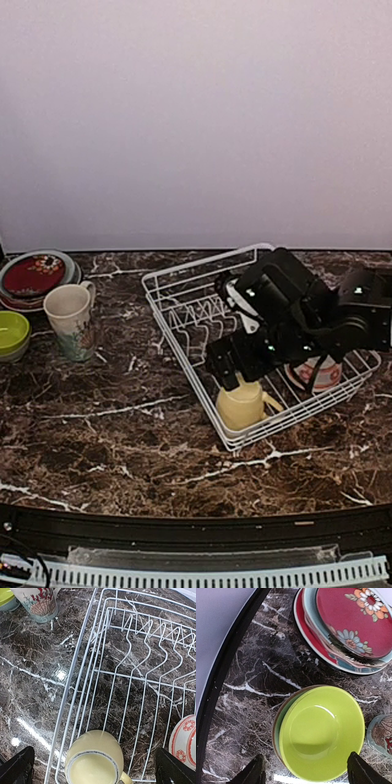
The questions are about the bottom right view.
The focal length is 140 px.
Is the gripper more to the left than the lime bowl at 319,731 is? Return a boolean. true
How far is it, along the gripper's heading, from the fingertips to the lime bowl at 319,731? 81 mm
